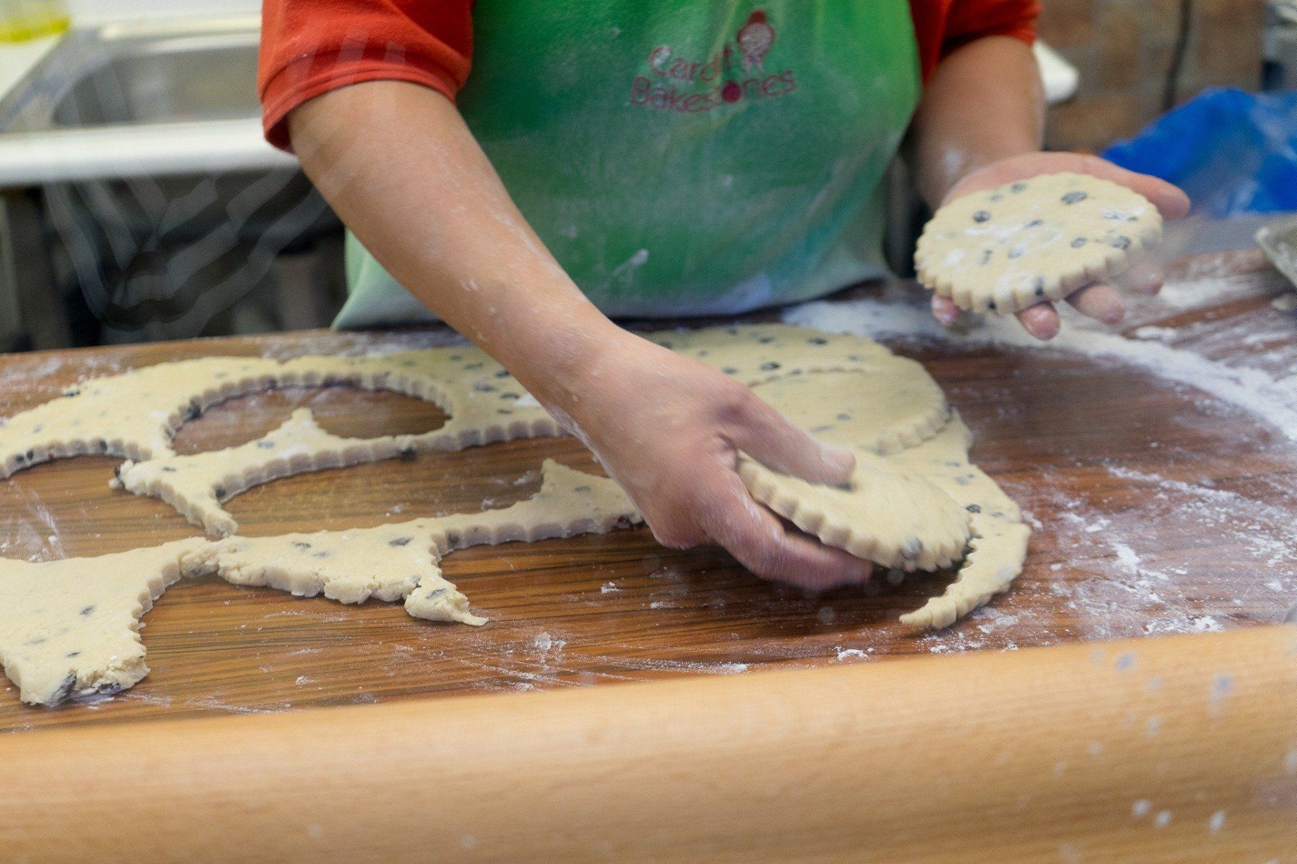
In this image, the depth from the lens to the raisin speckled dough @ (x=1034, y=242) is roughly 88 centimetres.
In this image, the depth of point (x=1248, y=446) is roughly 87 centimetres.
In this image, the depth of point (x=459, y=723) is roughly 62 centimetres.
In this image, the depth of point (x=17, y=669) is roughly 73 centimetres.
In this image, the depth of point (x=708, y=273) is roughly 101 centimetres.
